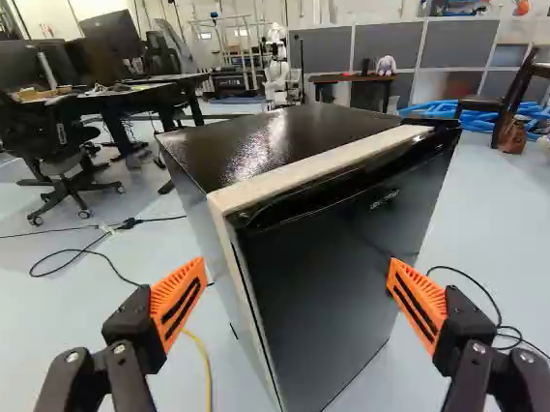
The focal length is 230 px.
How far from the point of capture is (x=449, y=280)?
1.01m

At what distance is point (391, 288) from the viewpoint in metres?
0.17

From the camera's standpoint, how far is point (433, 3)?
2.50m

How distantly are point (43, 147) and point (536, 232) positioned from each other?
3.04 m

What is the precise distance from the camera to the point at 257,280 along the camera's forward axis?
0.28 meters

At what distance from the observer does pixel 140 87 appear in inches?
61.72

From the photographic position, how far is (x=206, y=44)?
227.38 inches

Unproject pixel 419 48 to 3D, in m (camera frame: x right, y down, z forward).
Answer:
(1.802, -1.969, 2.759)

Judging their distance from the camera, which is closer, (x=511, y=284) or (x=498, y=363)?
(x=498, y=363)

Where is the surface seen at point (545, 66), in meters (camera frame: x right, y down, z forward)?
(2.395, -1.249, 1.772)

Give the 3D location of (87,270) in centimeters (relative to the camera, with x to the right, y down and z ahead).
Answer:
(-103.5, 36.0, 136.2)

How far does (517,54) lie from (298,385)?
14.016 feet

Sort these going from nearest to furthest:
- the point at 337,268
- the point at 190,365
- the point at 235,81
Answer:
the point at 337,268
the point at 190,365
the point at 235,81

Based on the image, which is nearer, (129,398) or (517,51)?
(129,398)

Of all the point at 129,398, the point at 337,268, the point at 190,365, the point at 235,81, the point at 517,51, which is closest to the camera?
the point at 129,398

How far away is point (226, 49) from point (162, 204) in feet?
17.49

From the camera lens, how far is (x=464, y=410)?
72mm

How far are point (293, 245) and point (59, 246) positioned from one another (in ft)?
6.34

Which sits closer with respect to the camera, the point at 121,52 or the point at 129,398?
the point at 129,398

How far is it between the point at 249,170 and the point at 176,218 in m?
1.55

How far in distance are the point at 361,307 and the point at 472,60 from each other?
12.480 ft

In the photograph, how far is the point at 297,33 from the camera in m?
2.89

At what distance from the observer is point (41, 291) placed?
1260mm
